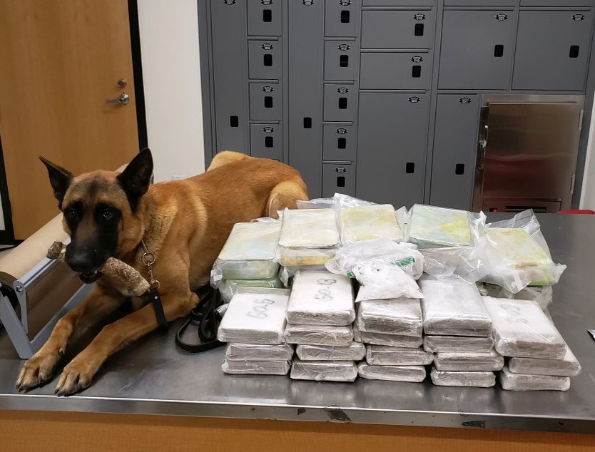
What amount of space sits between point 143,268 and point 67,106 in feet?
9.96

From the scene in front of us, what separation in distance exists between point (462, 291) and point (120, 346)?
0.80m

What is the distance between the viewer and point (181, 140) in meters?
4.07

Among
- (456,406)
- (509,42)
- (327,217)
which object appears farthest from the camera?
(509,42)

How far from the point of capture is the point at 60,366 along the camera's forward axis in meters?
1.19

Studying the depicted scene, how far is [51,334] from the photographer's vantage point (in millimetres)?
1263

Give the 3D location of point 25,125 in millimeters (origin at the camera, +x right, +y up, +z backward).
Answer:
(-2025, 746, -3965)

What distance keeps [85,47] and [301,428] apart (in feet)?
11.8

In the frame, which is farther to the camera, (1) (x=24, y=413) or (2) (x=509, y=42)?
(2) (x=509, y=42)

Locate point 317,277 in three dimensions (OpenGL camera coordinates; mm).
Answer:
(47, -123, -1268)

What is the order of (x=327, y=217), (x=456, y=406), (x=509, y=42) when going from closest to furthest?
(x=456, y=406)
(x=327, y=217)
(x=509, y=42)

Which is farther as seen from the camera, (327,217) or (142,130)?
(142,130)

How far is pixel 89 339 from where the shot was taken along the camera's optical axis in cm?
130

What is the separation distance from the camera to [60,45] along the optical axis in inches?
152

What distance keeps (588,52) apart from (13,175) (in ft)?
14.1

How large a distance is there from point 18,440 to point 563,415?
3.68 feet

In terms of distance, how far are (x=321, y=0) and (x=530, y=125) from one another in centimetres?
175

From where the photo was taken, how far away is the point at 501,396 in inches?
42.5

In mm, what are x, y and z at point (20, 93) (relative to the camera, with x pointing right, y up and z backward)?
(-2034, 977, -3912)

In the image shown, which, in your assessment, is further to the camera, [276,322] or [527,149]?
[527,149]

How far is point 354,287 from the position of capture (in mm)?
1279

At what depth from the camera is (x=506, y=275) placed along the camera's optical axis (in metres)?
1.29

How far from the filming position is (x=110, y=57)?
3.89 metres
